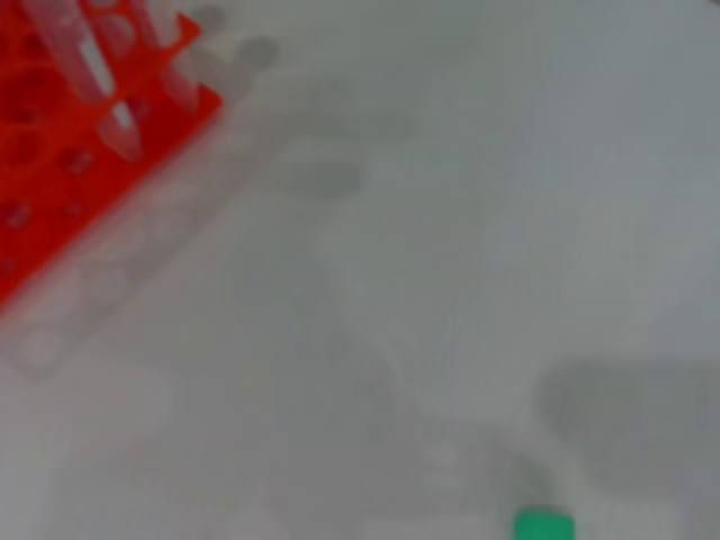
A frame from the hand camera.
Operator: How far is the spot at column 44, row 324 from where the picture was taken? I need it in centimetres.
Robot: 30.1
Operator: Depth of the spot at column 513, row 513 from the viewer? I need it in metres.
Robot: 0.265
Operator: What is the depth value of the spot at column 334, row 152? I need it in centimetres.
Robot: 34.3
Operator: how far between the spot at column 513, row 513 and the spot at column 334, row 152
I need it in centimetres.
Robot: 18.7
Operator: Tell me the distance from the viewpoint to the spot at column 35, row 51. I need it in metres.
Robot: 0.304
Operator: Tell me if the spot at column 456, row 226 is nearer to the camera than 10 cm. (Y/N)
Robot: N
